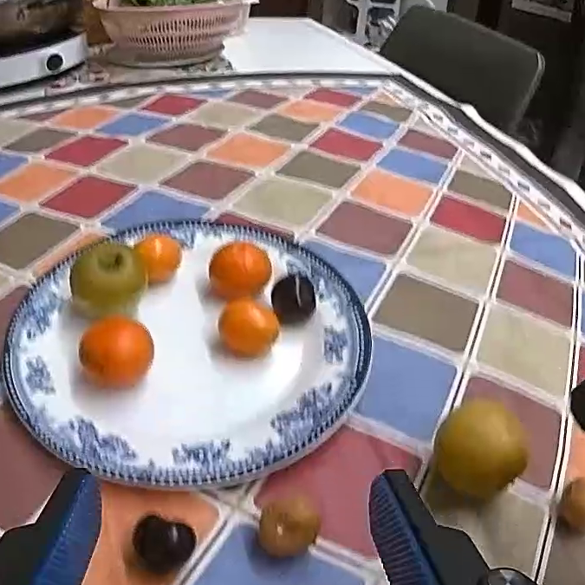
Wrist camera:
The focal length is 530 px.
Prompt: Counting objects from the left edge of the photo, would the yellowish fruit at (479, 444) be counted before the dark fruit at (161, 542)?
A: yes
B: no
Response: B

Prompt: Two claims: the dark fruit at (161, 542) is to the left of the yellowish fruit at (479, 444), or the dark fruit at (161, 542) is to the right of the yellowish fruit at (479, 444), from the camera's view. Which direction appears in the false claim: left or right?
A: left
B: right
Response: B

